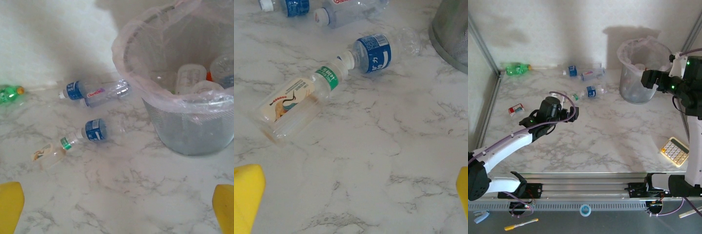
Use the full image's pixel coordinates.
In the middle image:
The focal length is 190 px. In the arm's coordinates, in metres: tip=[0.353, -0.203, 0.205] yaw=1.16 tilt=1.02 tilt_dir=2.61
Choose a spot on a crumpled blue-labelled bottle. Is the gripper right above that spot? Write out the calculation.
Crumpled blue-labelled bottle: at (374, 52)
Where the gripper would land: (333, 202)
Offset right in the image ≈ 0.048 m
Offset up in the image ≈ 0.228 m
Image right, in the arm's axes = (cos(yaw), sin(yaw)) = (cos(1.16), sin(1.16)) = (0.399, 0.917)
Image up, in the arm's axes = (-sin(yaw), cos(yaw)) = (-0.917, 0.399)
Move = offset right × image right + offset up × image up = 0.048 × (0.399, 0.917) + 0.228 × (-0.917, 0.399) = (-0.190, 0.135) m
Target = tip + move = (0.353, -0.203) + (-0.190, 0.135) = (0.163, -0.068) m
Distance to move = √((-0.190)² + 0.135²) = 0.233 m
Lined up (within 0.02 m)? 0.233 ≥ 0.02, so no
